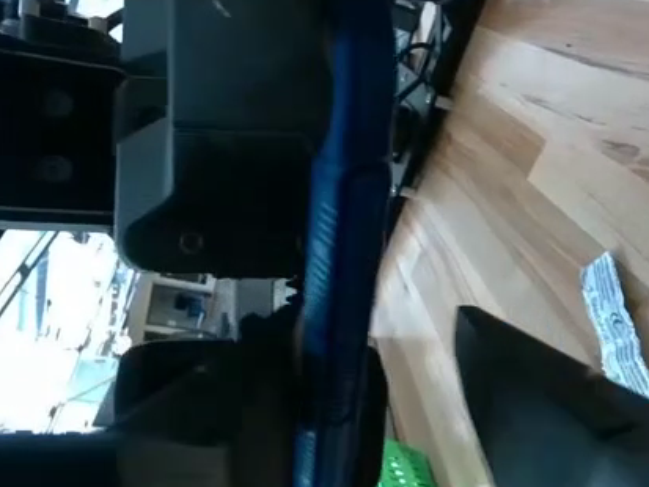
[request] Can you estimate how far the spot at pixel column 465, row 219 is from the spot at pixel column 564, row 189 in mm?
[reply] 132
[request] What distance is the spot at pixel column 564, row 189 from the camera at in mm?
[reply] 331
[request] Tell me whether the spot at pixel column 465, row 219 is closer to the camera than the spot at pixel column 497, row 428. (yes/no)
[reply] no
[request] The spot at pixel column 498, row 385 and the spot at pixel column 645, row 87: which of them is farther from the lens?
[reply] spot at pixel column 645, row 87
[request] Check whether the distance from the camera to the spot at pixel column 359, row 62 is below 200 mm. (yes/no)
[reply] yes
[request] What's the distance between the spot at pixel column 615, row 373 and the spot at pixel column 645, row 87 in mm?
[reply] 161
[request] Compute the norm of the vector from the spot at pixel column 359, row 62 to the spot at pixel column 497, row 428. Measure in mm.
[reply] 63
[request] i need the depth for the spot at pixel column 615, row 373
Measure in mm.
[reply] 261
